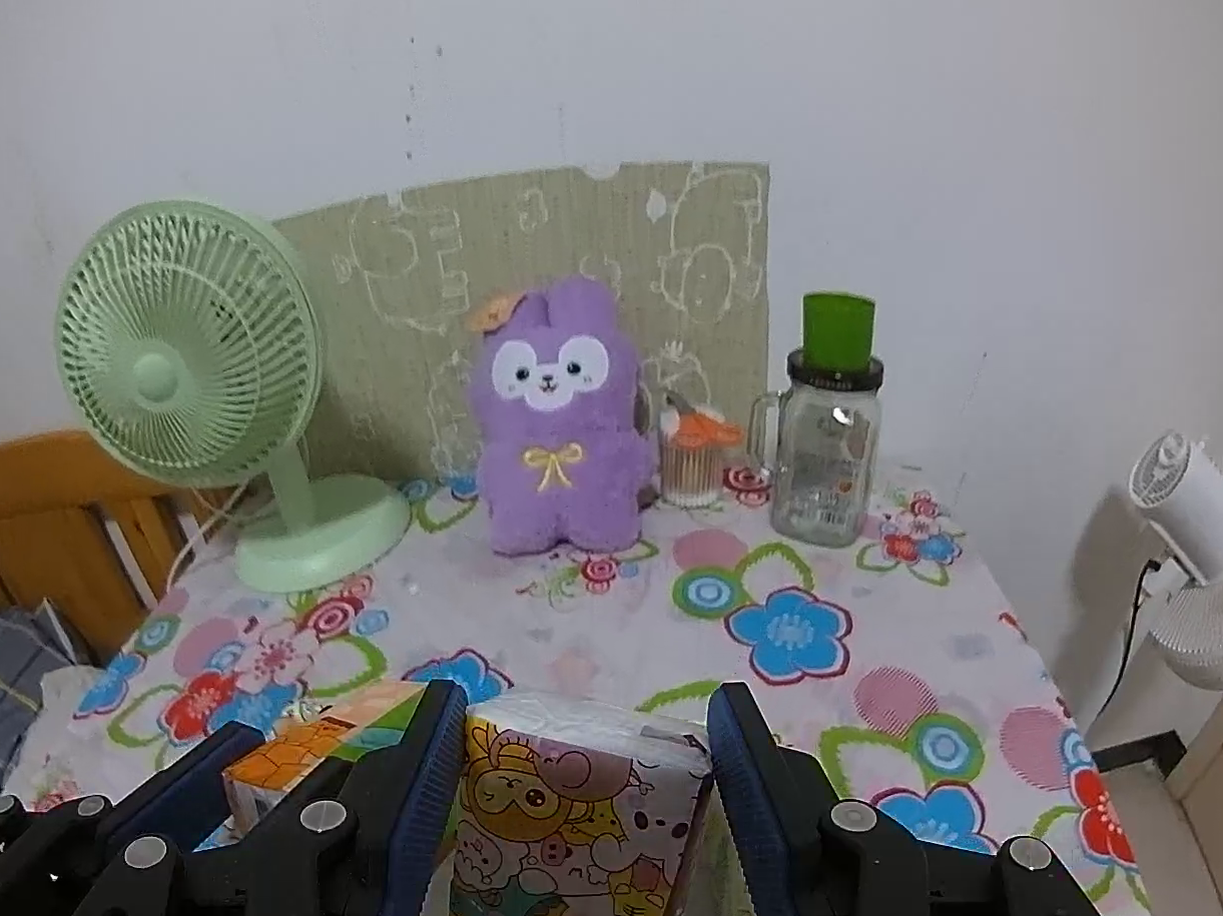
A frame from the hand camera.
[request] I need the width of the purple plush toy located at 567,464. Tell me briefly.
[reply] 12.1 cm, roughly.
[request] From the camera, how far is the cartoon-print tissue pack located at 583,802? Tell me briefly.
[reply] Close to 10.8 cm.
